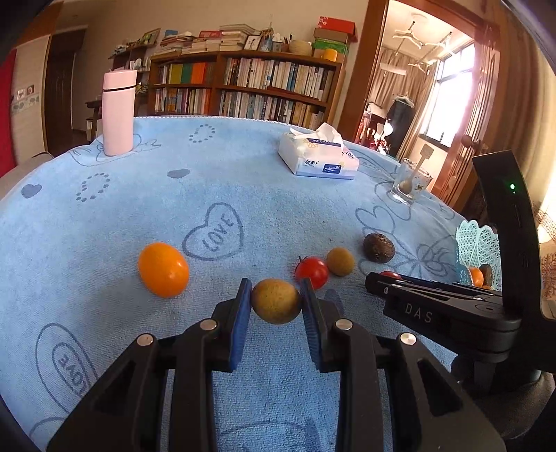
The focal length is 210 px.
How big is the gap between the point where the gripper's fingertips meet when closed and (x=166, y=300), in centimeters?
8.4

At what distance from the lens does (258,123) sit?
42.8 cm

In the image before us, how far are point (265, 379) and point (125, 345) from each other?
0.315 feet

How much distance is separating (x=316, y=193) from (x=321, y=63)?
1082 mm

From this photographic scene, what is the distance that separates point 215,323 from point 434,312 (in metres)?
0.103

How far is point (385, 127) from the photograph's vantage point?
247.4cm

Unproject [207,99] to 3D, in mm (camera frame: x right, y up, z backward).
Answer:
(-509, 970, -1330)

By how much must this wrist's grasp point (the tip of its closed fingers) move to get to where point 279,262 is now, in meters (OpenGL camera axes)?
(0.004, 0.004, -0.062)

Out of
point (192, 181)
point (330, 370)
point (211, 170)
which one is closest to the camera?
point (330, 370)

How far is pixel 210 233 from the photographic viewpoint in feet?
0.657

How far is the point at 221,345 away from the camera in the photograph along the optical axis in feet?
0.223

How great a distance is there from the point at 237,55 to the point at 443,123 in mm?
3594

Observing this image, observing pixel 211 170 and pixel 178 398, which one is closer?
pixel 178 398

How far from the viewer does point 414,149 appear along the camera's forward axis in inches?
136.68

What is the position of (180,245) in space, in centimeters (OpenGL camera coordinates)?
(-8.7, -1.5, -18.0)

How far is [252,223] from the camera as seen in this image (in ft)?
0.736

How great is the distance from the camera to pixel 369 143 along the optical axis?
275.0 centimetres

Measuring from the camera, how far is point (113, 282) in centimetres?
13.2

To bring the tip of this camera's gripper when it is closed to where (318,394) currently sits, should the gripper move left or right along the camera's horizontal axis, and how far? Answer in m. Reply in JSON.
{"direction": "right", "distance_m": 0.028}

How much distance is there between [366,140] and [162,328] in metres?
3.249

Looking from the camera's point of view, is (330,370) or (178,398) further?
(330,370)

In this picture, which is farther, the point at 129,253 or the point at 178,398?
the point at 129,253

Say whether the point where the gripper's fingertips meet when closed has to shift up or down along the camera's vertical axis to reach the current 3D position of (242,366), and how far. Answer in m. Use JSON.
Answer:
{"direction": "down", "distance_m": 0.053}

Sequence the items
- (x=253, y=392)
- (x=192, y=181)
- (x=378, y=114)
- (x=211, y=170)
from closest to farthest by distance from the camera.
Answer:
(x=253, y=392)
(x=192, y=181)
(x=211, y=170)
(x=378, y=114)

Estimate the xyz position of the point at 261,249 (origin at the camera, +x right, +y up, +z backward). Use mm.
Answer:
(-14, -19, -200)

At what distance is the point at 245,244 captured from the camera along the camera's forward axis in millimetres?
200

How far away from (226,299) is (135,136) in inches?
16.02
